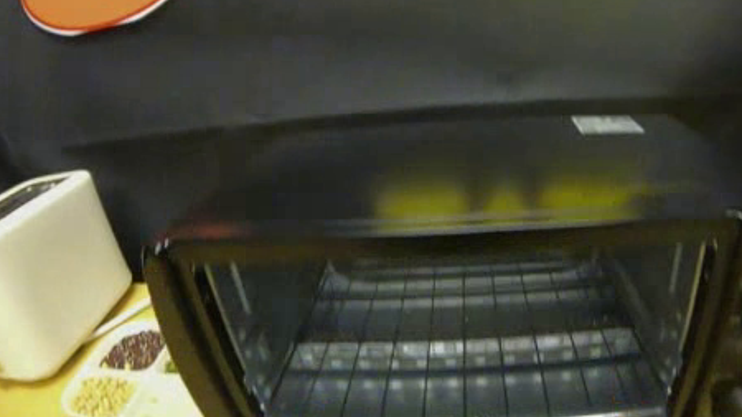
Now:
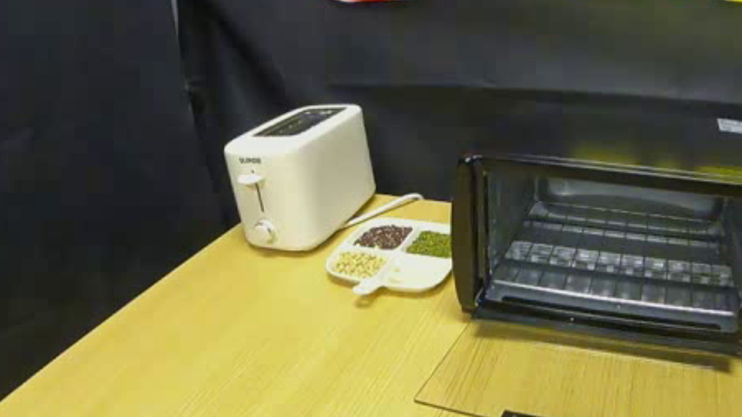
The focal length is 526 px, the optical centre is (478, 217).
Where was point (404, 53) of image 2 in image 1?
[149, 92]
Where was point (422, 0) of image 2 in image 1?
[165, 19]
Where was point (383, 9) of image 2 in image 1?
[118, 37]
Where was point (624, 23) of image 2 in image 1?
[427, 14]
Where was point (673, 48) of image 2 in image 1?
[495, 38]
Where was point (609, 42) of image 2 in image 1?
[410, 40]
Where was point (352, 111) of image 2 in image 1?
[75, 181]
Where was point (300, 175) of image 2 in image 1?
[4, 280]
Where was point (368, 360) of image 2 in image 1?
out of view
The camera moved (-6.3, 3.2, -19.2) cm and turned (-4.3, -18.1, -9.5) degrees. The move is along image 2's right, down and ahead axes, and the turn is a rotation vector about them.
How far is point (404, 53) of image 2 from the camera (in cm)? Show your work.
Match in image 1: (149, 92)
Lens distortion: too large to triangulate
Depth by eye ≈ 76.6 cm
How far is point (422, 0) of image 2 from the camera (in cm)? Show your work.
Match in image 1: (165, 19)
Lens distortion: too large to triangulate
Depth by eye ≈ 72.6 cm
